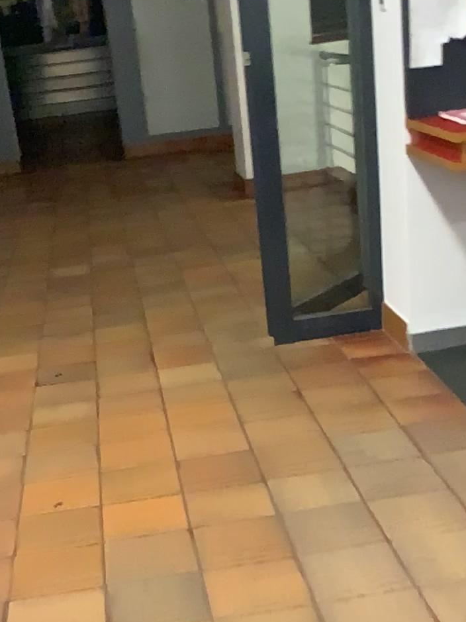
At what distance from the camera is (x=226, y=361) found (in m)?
4.30

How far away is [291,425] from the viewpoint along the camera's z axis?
3583 millimetres

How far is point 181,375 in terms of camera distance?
13.7 ft

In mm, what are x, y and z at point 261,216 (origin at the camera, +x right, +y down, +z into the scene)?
(113, -373, 4286)

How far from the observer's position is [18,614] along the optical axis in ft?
8.35

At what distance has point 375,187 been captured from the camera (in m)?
4.33

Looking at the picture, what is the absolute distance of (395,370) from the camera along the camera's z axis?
4.00 m

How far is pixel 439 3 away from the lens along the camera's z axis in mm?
3854

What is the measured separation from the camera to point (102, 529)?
295cm

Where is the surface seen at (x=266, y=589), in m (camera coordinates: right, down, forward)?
(0.08, 0.69, 2.57)

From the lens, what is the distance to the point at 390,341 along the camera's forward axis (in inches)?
171
